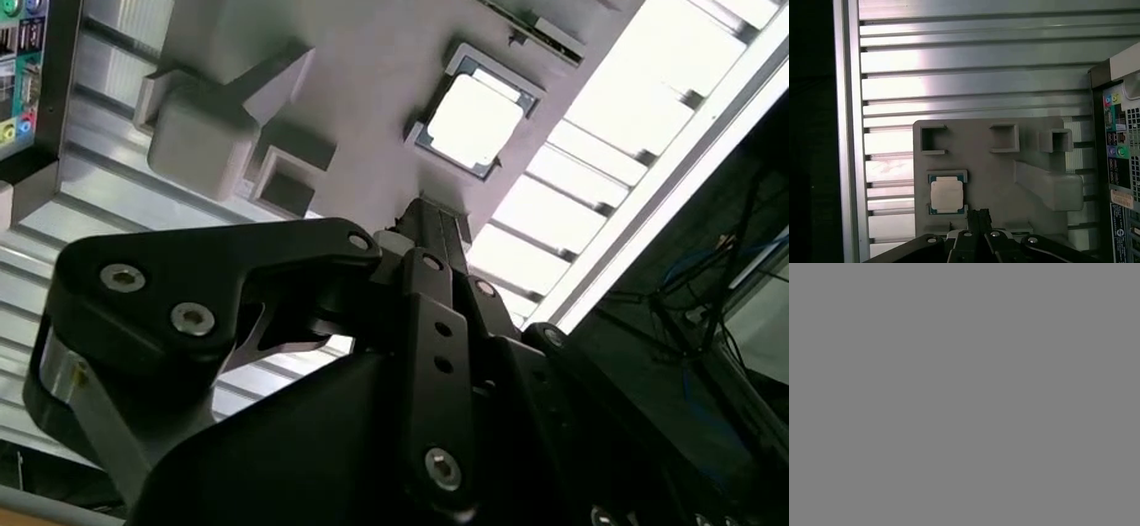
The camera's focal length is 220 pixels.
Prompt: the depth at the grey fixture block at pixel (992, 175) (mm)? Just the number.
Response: 309

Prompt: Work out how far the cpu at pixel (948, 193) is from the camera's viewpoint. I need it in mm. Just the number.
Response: 292

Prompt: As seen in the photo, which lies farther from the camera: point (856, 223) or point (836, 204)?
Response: point (836, 204)

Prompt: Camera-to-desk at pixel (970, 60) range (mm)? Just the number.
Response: 320

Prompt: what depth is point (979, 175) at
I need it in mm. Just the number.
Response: 309

